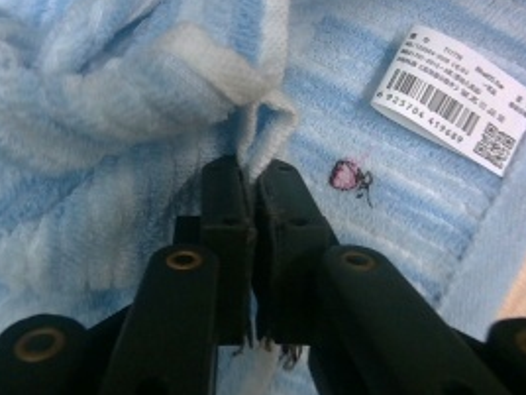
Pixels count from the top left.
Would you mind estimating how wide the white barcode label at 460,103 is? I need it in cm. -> Best guess: 2.7 centimeters.
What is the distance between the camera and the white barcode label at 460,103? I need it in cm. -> About 11.0 centimeters from the camera.
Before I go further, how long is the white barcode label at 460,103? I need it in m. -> It measures roughly 0.042 meters.
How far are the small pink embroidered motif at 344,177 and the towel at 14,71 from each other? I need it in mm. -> The distance is about 88 millimeters.
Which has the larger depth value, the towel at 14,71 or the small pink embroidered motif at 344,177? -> The small pink embroidered motif is further away.
